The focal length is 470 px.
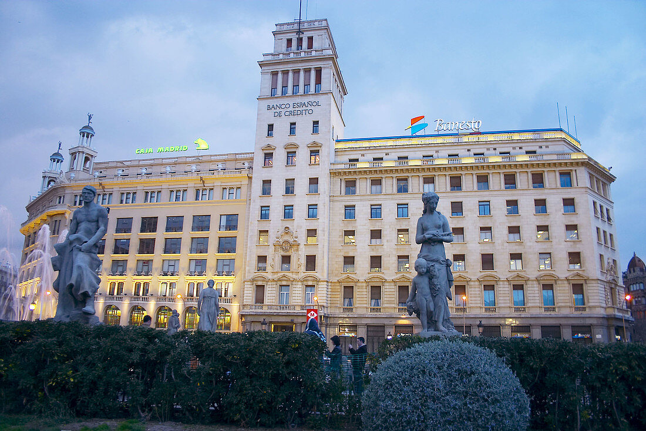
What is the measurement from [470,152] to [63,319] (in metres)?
51.6

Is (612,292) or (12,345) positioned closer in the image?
(12,345)

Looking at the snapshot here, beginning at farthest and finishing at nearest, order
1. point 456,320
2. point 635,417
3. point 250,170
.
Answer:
point 250,170 > point 456,320 > point 635,417

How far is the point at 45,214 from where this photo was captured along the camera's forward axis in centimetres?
6562

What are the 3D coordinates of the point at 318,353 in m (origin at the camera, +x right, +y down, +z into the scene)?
(-0.09, 2.76, 9.48)

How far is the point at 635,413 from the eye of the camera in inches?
352

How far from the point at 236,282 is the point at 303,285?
8.83 metres

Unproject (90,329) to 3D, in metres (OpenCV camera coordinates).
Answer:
(-4.94, 2.41, 10.02)

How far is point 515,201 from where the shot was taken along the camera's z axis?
51.8 meters

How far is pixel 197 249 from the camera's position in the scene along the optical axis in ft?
190

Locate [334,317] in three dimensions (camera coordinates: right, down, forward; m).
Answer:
(1.23, 11.05, 50.91)

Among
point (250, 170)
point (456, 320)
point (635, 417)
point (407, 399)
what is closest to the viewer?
point (407, 399)

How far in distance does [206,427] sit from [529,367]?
20.5 ft

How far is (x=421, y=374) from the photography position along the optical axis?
705 centimetres

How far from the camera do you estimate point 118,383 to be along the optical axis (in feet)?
31.1

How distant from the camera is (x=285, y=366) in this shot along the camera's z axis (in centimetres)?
930

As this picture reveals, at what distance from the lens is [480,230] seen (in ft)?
169

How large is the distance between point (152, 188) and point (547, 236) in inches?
1899

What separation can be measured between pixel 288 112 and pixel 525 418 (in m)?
54.0

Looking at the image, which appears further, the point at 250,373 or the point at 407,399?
the point at 250,373

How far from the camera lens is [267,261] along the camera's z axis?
175 feet

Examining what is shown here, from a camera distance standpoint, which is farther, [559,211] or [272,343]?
[559,211]

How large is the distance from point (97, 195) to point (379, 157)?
37.7 metres
